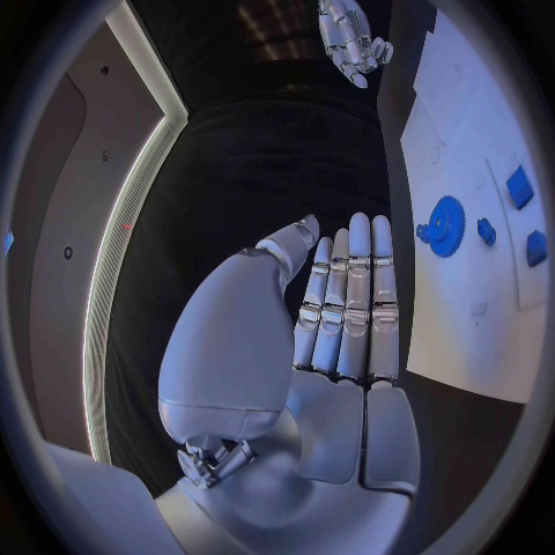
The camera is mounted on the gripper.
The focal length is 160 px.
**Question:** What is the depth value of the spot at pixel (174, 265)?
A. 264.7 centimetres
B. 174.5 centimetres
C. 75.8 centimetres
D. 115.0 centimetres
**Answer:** C

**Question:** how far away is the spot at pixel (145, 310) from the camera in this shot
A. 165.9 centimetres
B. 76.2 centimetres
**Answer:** B

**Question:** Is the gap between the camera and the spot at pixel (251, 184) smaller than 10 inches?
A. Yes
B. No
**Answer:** B

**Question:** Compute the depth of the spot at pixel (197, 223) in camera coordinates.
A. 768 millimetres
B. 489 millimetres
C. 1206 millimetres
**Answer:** A

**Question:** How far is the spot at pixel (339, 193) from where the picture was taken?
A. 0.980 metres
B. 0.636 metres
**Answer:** B

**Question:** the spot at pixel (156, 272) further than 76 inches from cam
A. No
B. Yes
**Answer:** A

